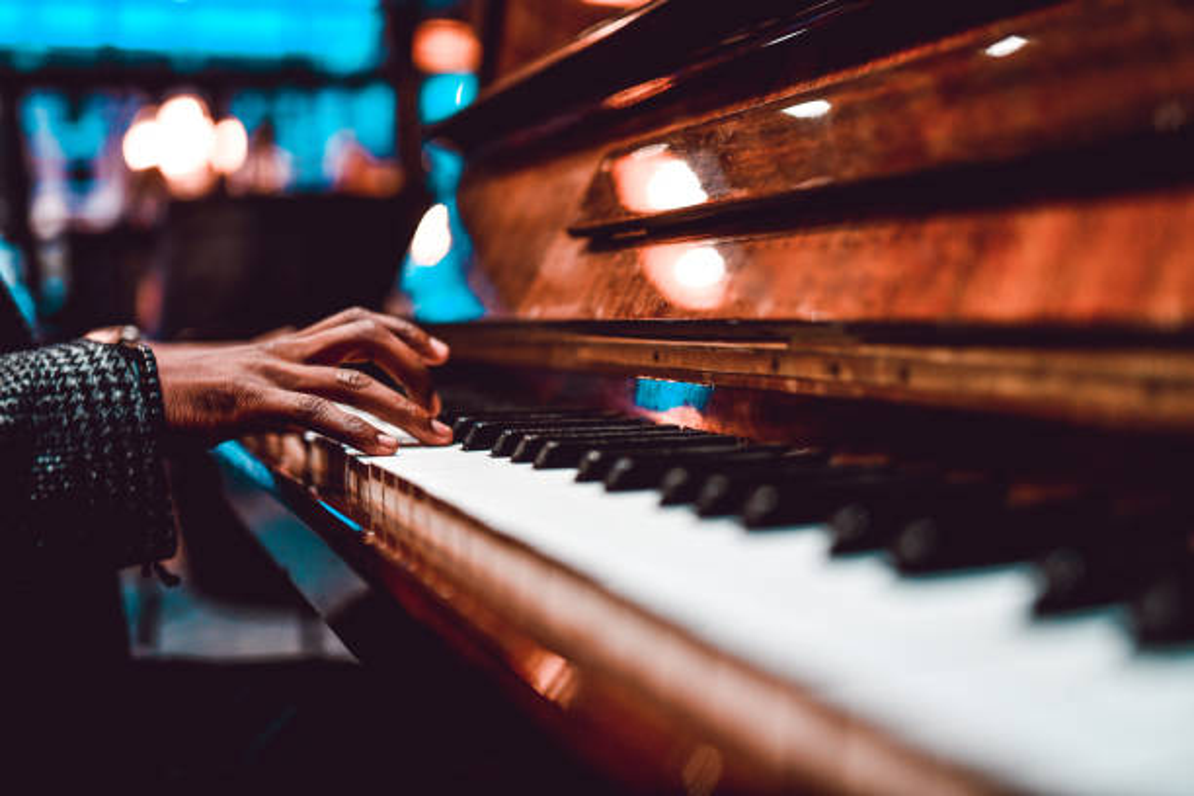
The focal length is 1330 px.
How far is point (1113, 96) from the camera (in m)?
0.516
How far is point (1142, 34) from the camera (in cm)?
51.8
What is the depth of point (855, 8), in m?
0.659
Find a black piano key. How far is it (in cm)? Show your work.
Location: (992, 535)
Edges: (888, 551), (1109, 516)
Size in pixels = √((1109 − 888)² + (551 − 516)²) = 224 px
Actual size ≈ 7.5 cm
Depth = focal length × actual size ÷ size in pixels = 1330 × 7.5 ÷ 224 = 44.5 cm
